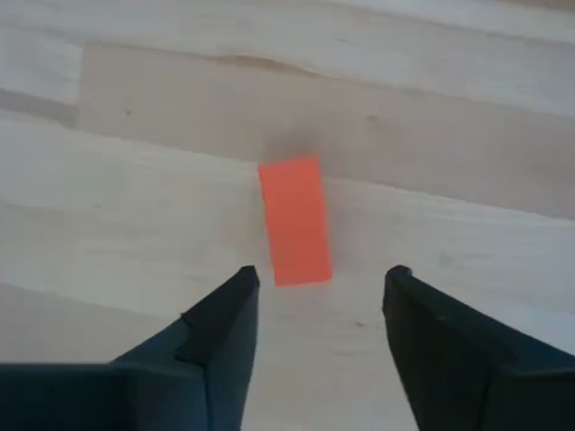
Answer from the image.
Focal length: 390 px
Estimate depth: point column 440, row 262. Use cm. Number only.
20
What's the z-distance of point column 227, row 108 from the camera in cm? Number only.
19
What's the distance to point column 403, row 213 from the camera position in cm? Number only.
20
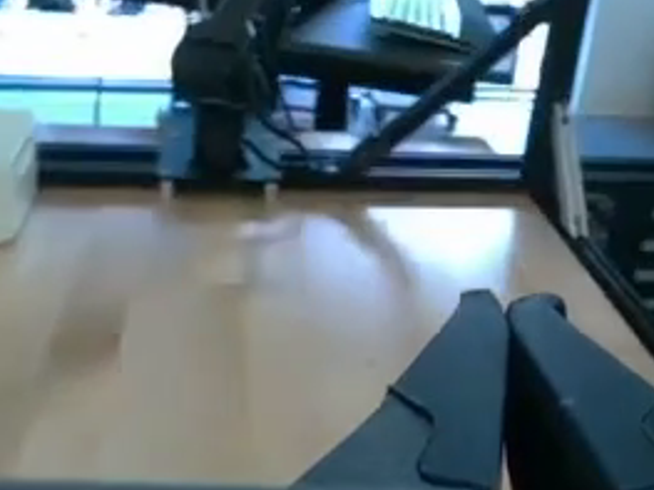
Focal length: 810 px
Estimate depth: point column 282, row 43. Use cm. Number only.
118
What's the z-distance of point column 637, row 123 from the camera in cm? Number only.
345
What's the distance to point column 205, row 481 from the camera position in cm? Number only.
51
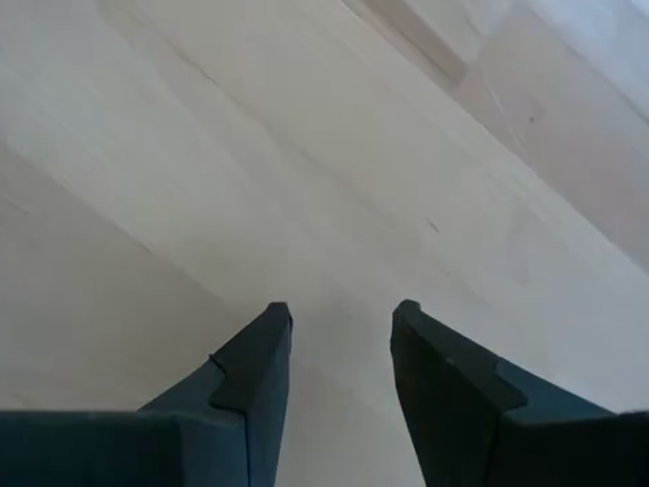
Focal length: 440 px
Estimate depth: point column 158, row 42. Use cm. Number only.
11
What's the z-distance of point column 16, row 305 from the camera in cm? Number only.
9
What's the distance to point column 626, row 387 from the camera position in cm? Number only.
15
